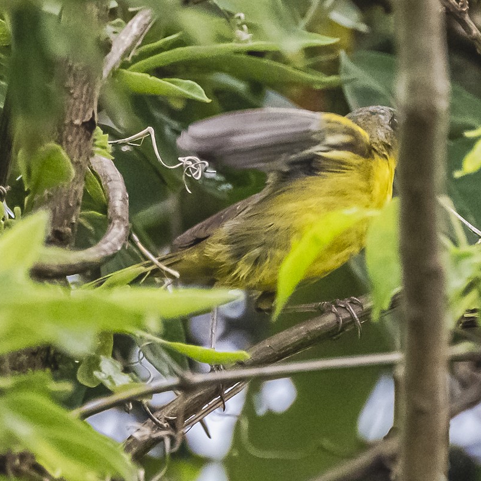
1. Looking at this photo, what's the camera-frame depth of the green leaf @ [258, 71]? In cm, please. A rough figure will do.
Approx. 38 centimeters
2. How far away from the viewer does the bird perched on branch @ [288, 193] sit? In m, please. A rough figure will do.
Approx. 0.44 meters
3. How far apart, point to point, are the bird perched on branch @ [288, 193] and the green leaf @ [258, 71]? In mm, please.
Approx. 71 millimeters
